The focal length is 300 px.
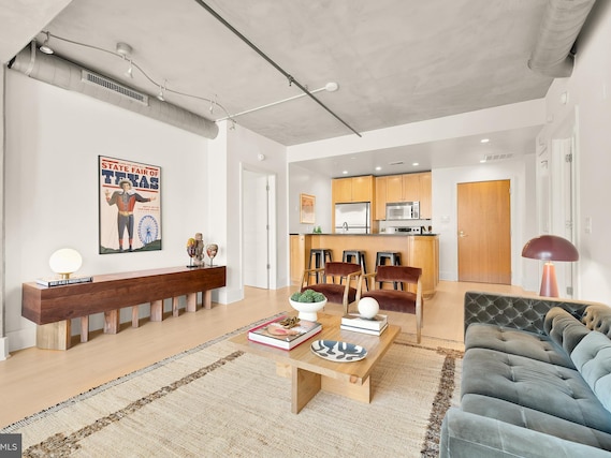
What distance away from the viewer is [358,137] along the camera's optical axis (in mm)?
5351

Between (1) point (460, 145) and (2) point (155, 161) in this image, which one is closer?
(2) point (155, 161)

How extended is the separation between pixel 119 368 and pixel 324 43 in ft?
11.0

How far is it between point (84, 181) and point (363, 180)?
5.75 meters

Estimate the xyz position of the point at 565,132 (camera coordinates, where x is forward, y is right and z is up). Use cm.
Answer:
(334, 278, 104)

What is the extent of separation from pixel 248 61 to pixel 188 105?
1443 mm

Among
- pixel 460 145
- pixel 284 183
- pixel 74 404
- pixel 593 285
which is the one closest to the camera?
pixel 74 404

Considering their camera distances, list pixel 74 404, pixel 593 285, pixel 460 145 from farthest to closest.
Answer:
1. pixel 460 145
2. pixel 593 285
3. pixel 74 404

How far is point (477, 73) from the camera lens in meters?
3.36

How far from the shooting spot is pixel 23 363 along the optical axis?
245 cm

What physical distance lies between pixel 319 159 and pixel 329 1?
3560 millimetres

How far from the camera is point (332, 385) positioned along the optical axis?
2059mm

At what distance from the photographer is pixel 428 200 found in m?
6.96

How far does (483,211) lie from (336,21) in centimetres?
535

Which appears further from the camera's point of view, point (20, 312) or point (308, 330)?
point (20, 312)

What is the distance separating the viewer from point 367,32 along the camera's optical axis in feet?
8.64

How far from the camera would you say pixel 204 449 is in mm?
1511

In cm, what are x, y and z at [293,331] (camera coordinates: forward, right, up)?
(202, -8, -70)

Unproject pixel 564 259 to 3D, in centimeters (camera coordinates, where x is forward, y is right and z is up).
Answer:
(236, 195, -23)

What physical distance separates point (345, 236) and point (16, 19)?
15.7 feet

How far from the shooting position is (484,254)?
6.39 metres

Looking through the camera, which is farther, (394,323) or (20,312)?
(394,323)

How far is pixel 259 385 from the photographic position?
2.14 meters
